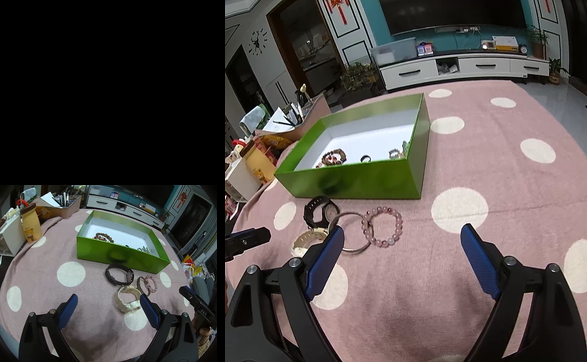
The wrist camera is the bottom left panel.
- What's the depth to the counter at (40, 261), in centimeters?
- 17.3 cm
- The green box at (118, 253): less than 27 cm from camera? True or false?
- true
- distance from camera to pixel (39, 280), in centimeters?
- 14.9 cm
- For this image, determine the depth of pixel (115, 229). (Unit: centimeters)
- 33.7 cm
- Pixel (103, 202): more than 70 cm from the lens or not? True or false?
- true
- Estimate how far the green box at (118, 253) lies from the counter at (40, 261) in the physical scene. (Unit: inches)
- 8.3 in
